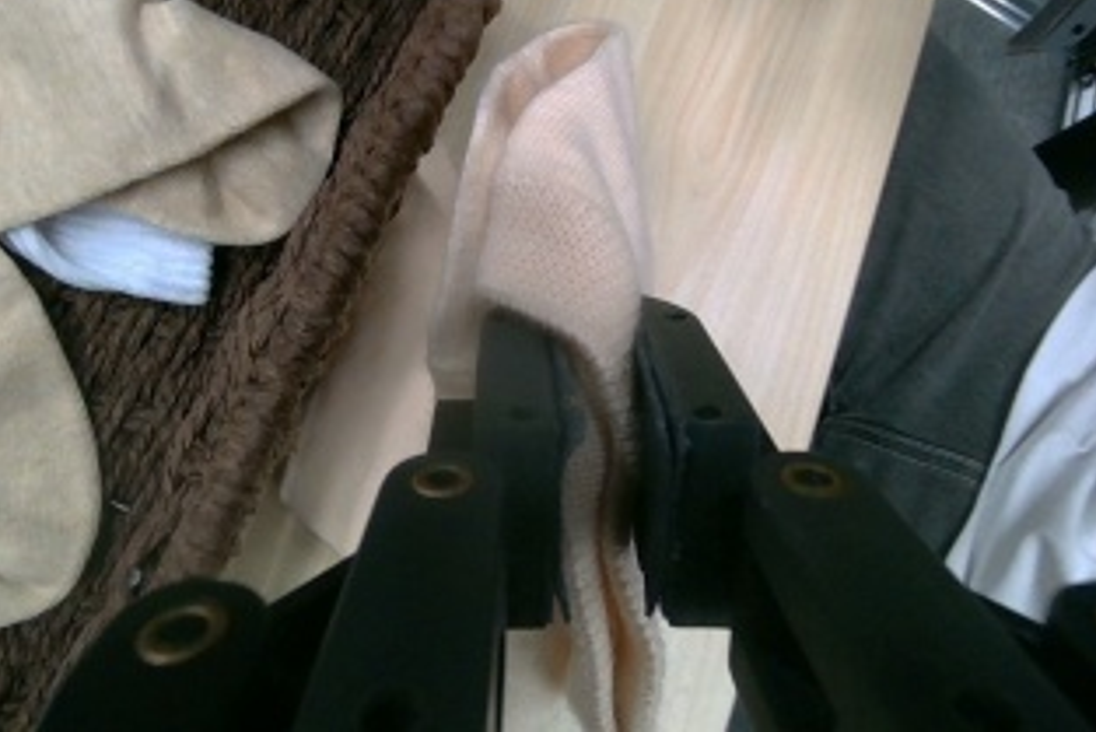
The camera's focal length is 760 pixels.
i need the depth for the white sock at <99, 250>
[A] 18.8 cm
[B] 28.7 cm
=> A
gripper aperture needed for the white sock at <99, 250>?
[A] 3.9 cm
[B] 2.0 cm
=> B
